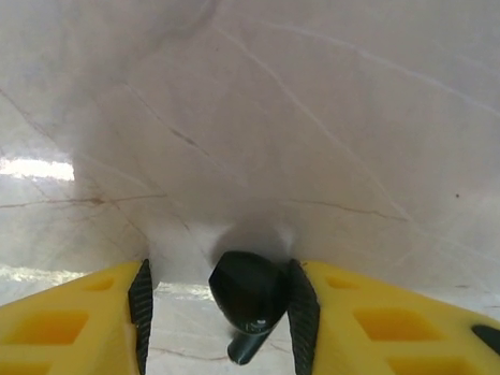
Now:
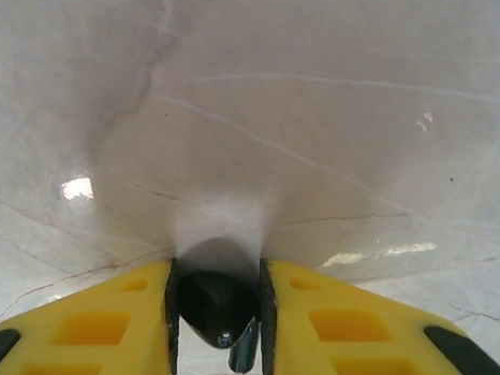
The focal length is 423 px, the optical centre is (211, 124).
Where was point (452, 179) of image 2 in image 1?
[457, 196]
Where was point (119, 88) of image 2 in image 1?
[181, 7]
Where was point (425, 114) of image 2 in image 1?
[457, 122]
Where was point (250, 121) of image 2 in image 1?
[296, 81]
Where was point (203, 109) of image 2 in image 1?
[255, 54]
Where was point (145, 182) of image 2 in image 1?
[168, 116]
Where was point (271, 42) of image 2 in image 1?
[346, 6]
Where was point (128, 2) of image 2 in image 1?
out of view
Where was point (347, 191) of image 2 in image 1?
[359, 181]
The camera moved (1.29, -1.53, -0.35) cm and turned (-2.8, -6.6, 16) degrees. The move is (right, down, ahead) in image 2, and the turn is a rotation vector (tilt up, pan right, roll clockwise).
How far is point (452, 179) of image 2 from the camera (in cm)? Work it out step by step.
Match in image 1: (457, 196)
Lens distortion: small
Corrected for the turn = (457, 196) rotated by (2.8, 6.6, -16) degrees = (534, 97)
Disparity in x = 534 - 452 = 82 px
Pixels from centre = 534 - 211 = 323 px
Depth = (focal length * move right - pixels from centre * move ahead) / disparity = (423 * 1.29 - 323 * (-0.35)) / 82 = (545.67 - (-113.05)) / 82 = 658.72 / 82 = 8.0 cm
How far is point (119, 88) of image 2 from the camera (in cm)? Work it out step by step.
Match in image 1: (181, 7)
Lens distortion: small
Corrected for the turn = (181, 7) rotated by (2.8, 6.6, -16) degrees = (195, -8)
Disparity in y = -8 - 88 = -96 px
Pixels from centre = -8 - 124 = -132 px
Depth = (focal length * move down - pixels from centre * move ahead) / disparity = (423 * (-1.53) - (-132) * (-0.35)) / (-96) = (-647.19 - 46.2) / (-96) = -693.39 / (-96) = 7.2 cm
